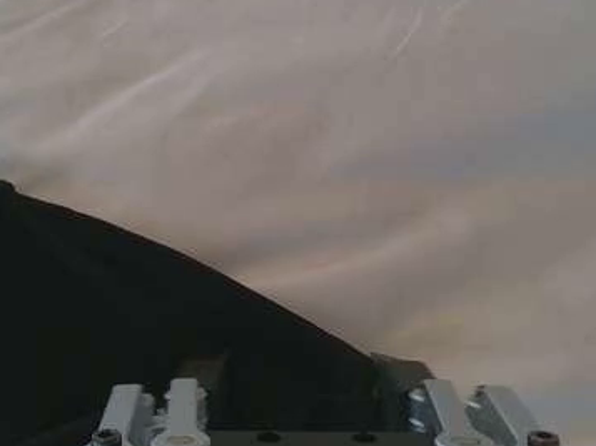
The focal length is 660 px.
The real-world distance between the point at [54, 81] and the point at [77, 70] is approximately 12 millimetres.
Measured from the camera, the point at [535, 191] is 257 millimetres away.
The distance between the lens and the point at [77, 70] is 318 millimetres.
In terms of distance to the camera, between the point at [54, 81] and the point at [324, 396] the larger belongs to the point at [54, 81].
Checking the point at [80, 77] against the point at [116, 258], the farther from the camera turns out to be the point at [80, 77].
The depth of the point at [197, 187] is 265 millimetres.
